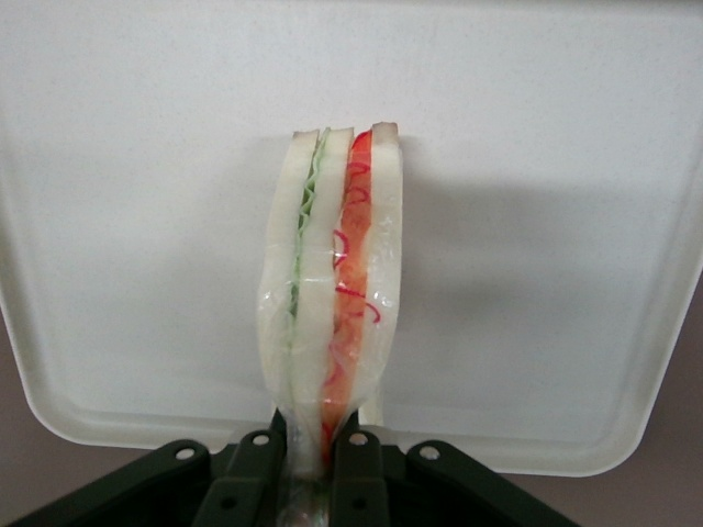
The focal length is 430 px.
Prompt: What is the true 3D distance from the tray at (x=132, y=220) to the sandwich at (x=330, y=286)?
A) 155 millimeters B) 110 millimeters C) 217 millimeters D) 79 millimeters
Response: A

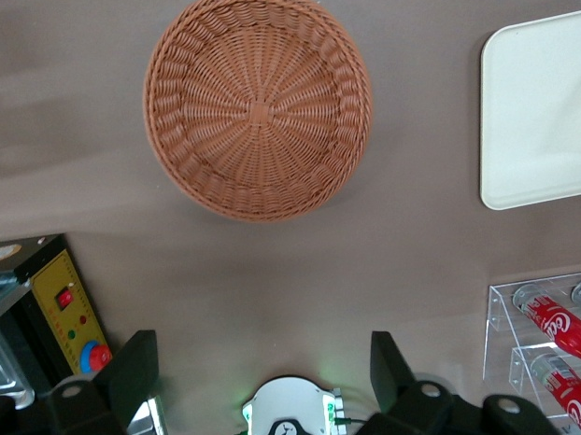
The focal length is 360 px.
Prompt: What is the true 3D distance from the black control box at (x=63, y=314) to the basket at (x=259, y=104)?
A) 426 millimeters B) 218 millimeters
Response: A

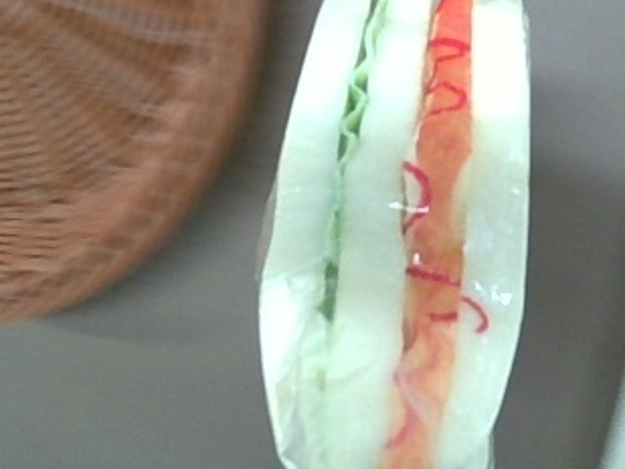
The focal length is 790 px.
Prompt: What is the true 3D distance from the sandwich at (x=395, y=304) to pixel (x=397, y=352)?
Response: 8 millimeters

